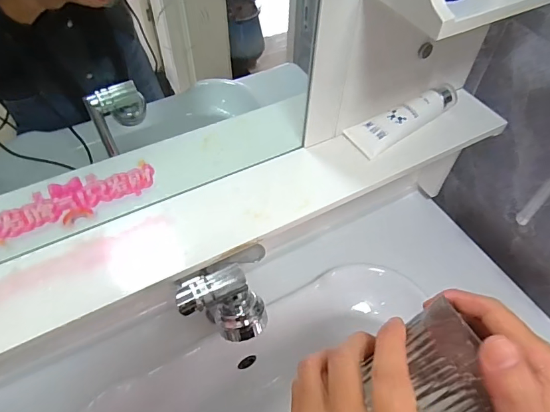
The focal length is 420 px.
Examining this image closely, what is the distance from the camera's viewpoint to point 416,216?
78.7 cm

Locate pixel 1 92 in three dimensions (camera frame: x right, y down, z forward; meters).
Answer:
(-0.494, -0.205, 0.766)

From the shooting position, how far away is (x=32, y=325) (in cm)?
40.7

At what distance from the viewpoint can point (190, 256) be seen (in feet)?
1.508

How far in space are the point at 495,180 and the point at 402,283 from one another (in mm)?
245

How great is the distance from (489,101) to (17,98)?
81.3 centimetres

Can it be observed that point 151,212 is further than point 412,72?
No

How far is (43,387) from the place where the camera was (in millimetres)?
582

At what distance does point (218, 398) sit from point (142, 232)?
29.5 centimetres

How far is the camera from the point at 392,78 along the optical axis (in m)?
0.549

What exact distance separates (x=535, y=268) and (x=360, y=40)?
1.691ft

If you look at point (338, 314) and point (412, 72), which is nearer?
point (412, 72)

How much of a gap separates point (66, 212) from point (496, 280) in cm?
65.3

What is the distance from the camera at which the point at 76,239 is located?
462 millimetres

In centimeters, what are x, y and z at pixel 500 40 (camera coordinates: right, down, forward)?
(32.4, -23.8, 60.8)

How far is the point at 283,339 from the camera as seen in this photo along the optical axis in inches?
24.92

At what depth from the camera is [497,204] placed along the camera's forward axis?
0.731 metres

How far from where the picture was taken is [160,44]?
212.1 cm

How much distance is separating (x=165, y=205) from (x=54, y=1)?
33.9cm

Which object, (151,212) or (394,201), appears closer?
(151,212)

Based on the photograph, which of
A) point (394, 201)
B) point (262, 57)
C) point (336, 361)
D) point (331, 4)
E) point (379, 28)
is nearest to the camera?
point (336, 361)

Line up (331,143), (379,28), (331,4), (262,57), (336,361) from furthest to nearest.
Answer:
1. (262,57)
2. (331,143)
3. (379,28)
4. (331,4)
5. (336,361)

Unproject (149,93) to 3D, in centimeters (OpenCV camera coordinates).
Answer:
(-29.7, -26.6, 100.1)
